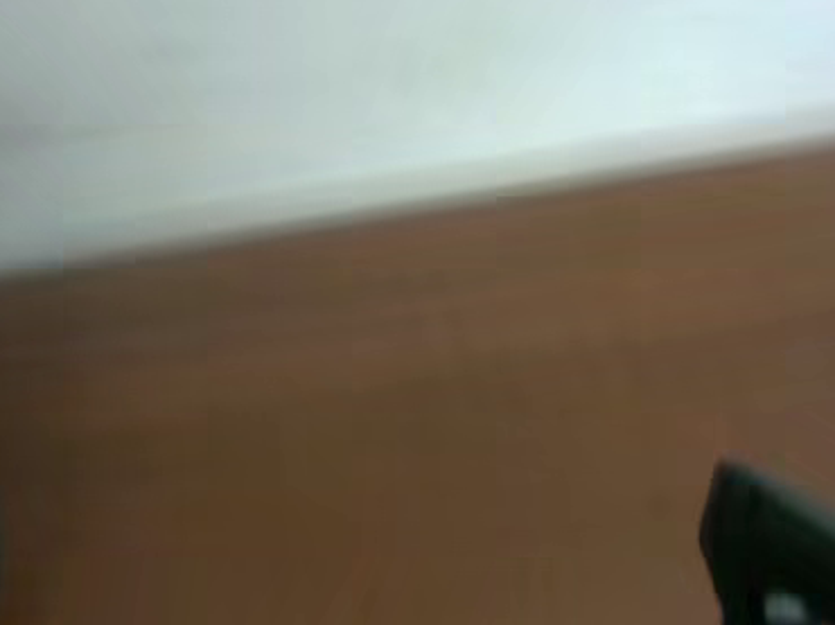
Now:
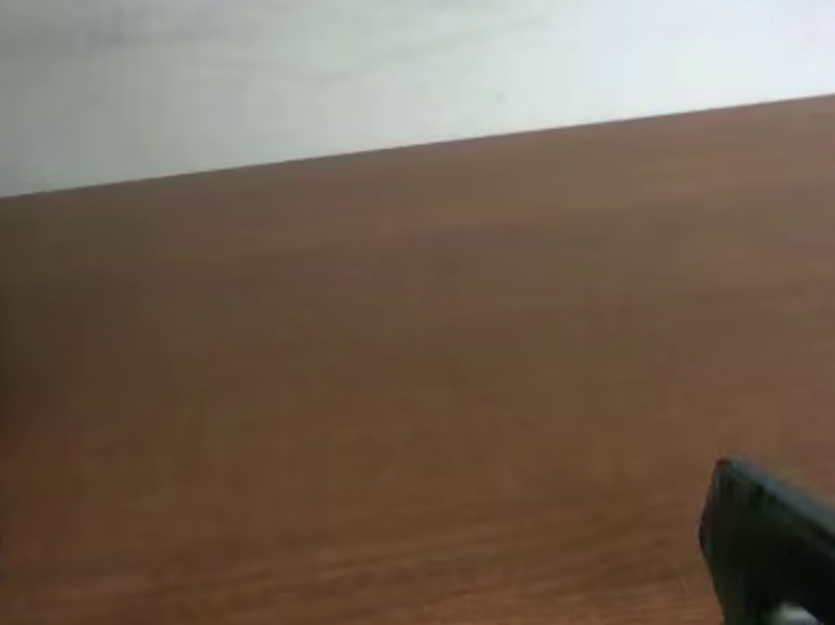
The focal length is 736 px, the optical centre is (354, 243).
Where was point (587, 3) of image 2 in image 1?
[573, 67]
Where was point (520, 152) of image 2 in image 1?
[490, 227]
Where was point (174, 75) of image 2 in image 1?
[100, 164]
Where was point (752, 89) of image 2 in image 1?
[743, 131]
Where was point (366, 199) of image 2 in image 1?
[327, 309]
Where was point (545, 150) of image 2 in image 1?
[516, 224]
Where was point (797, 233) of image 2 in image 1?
[766, 394]
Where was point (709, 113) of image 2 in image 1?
[694, 163]
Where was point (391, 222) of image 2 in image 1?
[355, 354]
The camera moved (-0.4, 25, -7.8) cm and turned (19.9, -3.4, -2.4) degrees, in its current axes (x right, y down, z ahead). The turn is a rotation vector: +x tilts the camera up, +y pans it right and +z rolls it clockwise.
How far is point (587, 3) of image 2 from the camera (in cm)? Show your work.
Match in image 1: (573, 67)
Lens distortion: small
Corrected for the turn = (573, 67) rotated by (-19.9, 3.4, 2.4) degrees = (619, 336)
Parallax in y = 336 - 3 = 333 px
Pixels from centre = 336 - 243 = 93 px
Depth = (focal length * move down - pixels from centre * move ahead) / parallax = (736 * 25 - 93 * (-7.8)) / 333 = (18400 - (-725.4)) / 333 = 19125.4 / 333 = 57.4 cm
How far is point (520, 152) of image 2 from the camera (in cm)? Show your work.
Match in image 1: (490, 227)
Lens distortion: small
Corrected for the turn = (490, 227) rotated by (-19.9, 3.4, 2.4) degrees = (540, 500)
Parallax in y = 500 - 152 = 348 px
Pixels from centre = 500 - 243 = 257 px
Depth = (focal length * move down - pixels from centre * move ahead) / parallax = (736 * 25 - 257 * (-7.8)) / 348 = (18400 - (-2004.6)) / 348 = 20404.6 / 348 = 58.6 cm
